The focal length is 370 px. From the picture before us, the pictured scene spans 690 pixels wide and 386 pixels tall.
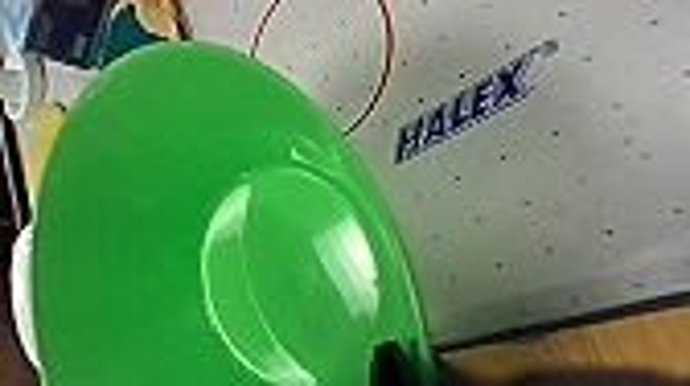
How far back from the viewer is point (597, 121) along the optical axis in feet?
0.56

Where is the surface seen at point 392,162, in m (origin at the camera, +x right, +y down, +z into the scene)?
(0.030, -0.019, 0.230)

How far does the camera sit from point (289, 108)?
123mm

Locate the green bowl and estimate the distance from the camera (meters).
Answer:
[227,236], 0.194 meters

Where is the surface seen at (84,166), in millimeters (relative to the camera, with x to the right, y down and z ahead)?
(-113, -12, 161)

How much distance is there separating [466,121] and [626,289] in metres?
0.11

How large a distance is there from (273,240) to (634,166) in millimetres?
167

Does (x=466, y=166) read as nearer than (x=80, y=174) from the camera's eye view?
No

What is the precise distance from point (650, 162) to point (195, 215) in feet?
0.70

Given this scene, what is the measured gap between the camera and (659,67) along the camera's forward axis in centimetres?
15.7

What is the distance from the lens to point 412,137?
0.22m

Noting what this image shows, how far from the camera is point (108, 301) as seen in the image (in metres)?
0.18

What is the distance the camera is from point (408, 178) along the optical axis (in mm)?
224

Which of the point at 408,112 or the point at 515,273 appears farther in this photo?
the point at 408,112

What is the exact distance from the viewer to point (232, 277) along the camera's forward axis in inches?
7.67

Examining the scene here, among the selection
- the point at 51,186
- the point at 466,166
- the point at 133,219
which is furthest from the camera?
the point at 466,166

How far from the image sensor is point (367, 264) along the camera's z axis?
14.9 cm

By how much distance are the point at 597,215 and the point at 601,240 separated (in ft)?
0.04
